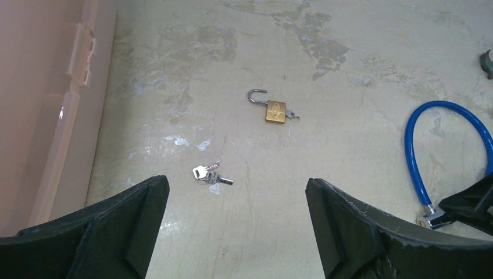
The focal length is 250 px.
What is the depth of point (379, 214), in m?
0.089
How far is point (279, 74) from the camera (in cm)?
45.5
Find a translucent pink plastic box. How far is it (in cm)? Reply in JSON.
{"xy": [57, 32], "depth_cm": 25.8}
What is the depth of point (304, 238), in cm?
36.2
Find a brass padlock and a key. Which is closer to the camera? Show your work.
Brass padlock: at (276, 113), depth ≈ 41.5 cm
Key: at (200, 171), depth ≈ 37.1 cm
Compare the depths: 37.1 < 41.5
Closer: key
